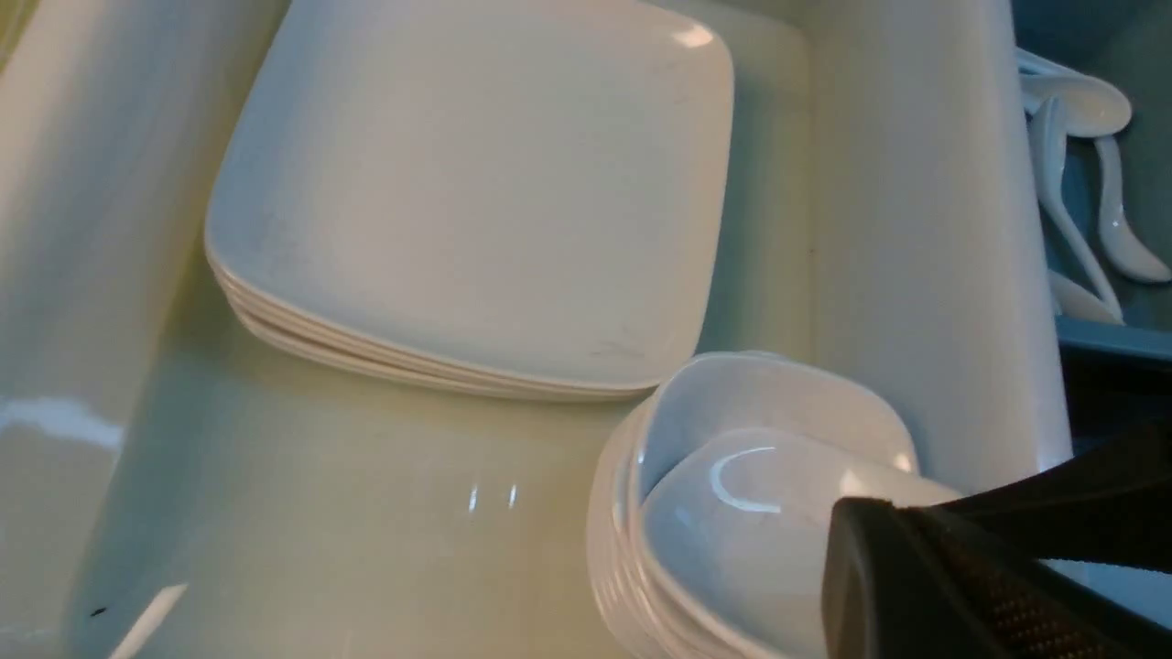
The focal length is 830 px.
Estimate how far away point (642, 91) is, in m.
0.456
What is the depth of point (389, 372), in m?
0.373
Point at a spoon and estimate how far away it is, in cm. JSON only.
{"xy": [1047, 126], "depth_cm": 57.4}
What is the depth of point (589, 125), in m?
0.443
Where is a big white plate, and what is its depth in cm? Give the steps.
Position in the image: (470, 193)
Endpoints: (234, 136), (721, 212)
Size in pixels = √((721 − 234)² + (212 − 136)²) = 493 px
Real size ≈ 23.8 cm
Distance from the camera = focal length × real size ÷ size in pixels = 830 × 23.8 ÷ 493 = 40.1 cm
